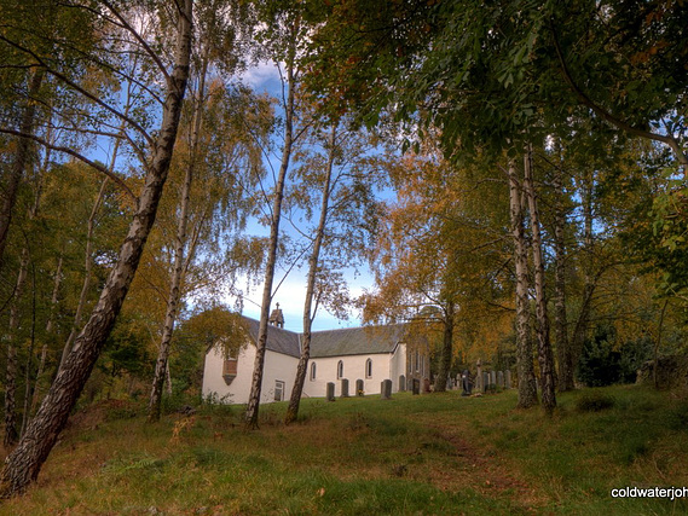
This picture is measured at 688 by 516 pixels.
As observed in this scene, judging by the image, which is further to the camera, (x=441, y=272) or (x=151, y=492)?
(x=441, y=272)

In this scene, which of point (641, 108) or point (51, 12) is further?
point (51, 12)

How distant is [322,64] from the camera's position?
24.3 ft

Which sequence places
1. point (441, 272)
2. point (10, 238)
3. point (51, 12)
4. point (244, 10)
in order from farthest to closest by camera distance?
point (441, 272) > point (244, 10) > point (10, 238) > point (51, 12)

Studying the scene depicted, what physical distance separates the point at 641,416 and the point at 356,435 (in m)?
6.14

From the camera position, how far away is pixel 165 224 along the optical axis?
17.2m

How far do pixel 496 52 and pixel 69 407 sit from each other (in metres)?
7.98

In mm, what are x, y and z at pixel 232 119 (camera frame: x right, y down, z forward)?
(-3608, -4497, 14495)

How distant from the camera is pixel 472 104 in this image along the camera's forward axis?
6.01 meters

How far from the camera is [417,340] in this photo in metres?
27.1

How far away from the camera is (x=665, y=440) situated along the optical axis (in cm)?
777

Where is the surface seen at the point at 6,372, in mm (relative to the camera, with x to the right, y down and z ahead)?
(-11054, 3764, 14419)

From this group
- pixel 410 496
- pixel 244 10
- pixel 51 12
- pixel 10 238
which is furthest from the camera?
pixel 244 10

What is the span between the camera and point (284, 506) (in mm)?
4976

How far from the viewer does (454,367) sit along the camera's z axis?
4783 centimetres

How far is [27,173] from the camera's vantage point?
1044cm

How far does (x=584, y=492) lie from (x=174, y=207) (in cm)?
1578

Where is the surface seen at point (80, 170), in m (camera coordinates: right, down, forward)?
(-9.45, -3.12, 15.86)

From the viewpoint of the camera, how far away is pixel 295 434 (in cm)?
1109

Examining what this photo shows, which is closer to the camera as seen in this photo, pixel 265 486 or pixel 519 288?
pixel 265 486

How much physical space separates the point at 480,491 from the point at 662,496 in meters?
2.15

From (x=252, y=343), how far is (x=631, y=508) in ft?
117

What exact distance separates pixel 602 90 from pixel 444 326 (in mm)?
20820
